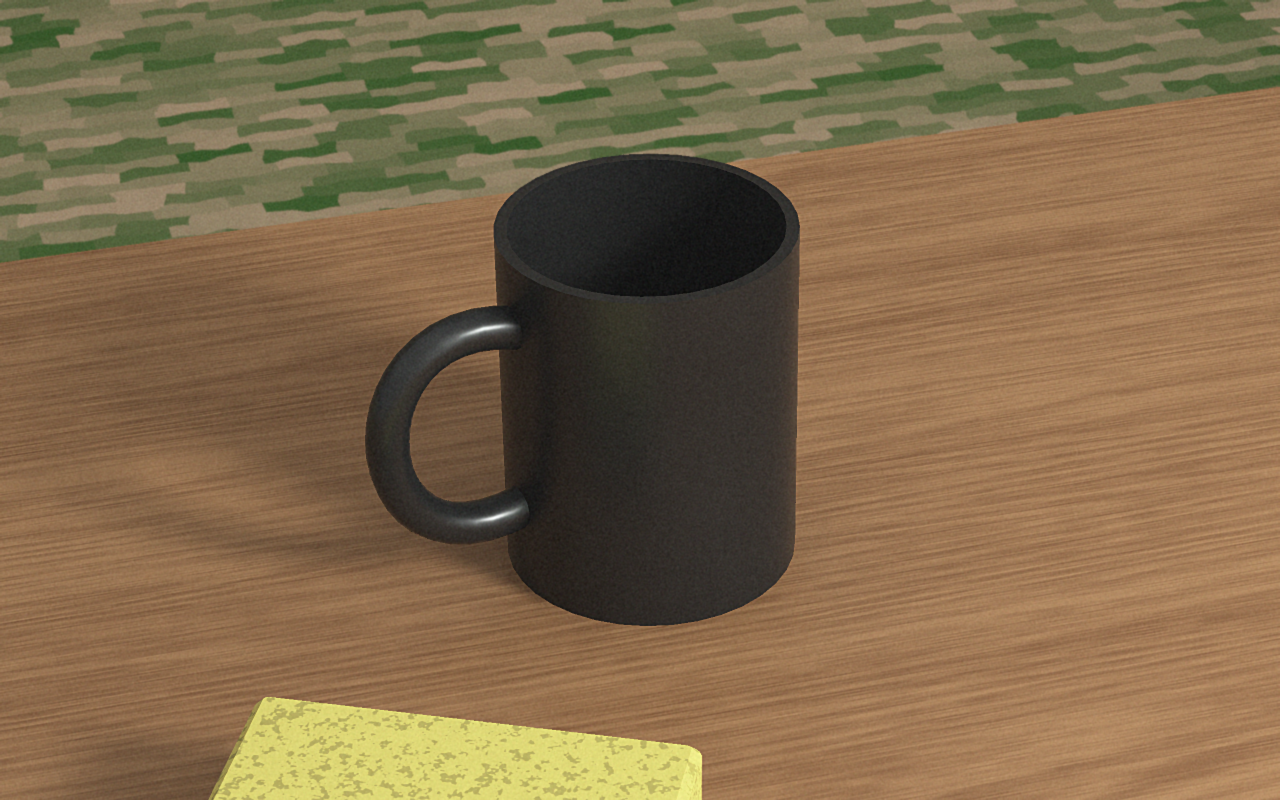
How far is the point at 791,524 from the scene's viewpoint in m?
0.727

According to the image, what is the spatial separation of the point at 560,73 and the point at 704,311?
6.831ft

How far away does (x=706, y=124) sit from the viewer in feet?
8.675

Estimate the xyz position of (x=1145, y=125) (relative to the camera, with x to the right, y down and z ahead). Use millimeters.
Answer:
(151, -82, 918)

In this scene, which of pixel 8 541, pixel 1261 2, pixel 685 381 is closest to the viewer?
pixel 685 381

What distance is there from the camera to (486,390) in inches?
31.43

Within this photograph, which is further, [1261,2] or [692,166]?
[1261,2]

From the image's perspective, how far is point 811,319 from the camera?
826 millimetres

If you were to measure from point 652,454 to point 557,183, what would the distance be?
0.073 meters

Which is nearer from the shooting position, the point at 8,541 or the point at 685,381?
the point at 685,381

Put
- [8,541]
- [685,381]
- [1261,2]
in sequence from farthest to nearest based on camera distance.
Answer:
1. [1261,2]
2. [8,541]
3. [685,381]

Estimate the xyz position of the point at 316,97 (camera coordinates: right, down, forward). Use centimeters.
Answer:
(-28.4, -26.6, 269.8)

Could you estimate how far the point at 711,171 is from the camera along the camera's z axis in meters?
0.718

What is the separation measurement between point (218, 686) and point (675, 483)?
0.371 feet

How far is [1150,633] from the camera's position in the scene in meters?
0.706

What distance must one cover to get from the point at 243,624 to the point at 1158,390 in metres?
0.246

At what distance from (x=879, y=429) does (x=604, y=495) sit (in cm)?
11.2

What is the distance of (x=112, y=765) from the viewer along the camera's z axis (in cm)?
67.1

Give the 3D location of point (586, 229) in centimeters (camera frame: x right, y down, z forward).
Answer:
(-1.3, -4.0, 72.6)

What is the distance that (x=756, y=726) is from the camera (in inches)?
26.75

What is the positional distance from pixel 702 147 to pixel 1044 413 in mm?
1837

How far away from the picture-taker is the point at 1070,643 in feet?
2.307
